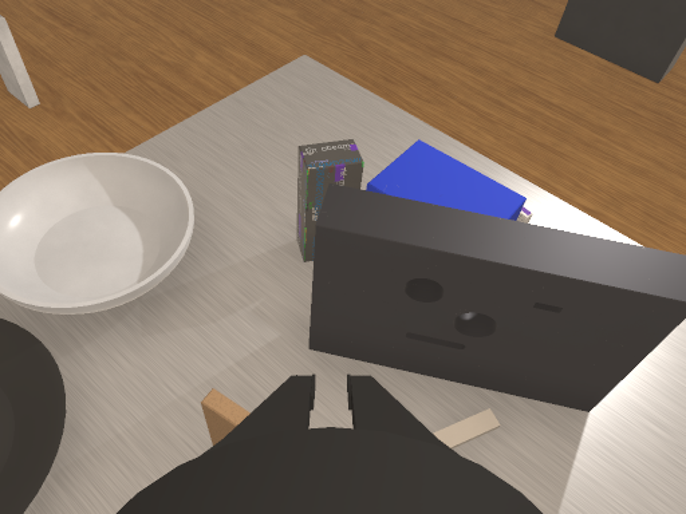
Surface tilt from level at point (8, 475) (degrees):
26
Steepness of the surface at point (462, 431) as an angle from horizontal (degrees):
1
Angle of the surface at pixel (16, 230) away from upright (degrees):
51
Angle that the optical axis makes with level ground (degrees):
51
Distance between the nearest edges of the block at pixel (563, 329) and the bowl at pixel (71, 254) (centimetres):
9.9
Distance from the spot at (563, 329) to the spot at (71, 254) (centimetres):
34.3
